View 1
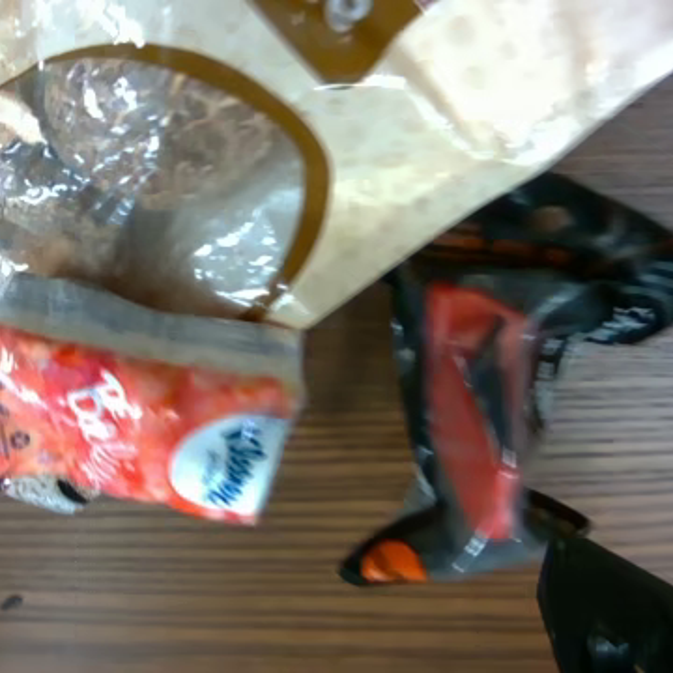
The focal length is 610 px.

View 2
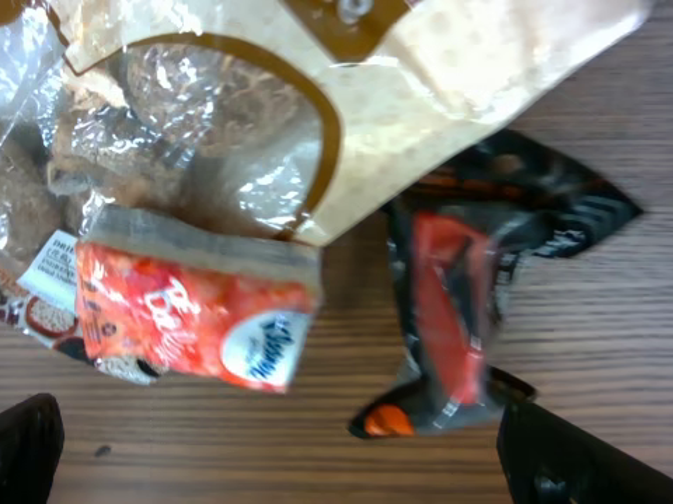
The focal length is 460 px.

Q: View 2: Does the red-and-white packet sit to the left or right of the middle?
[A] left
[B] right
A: [A] left
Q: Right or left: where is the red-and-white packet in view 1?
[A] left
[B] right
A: [A] left
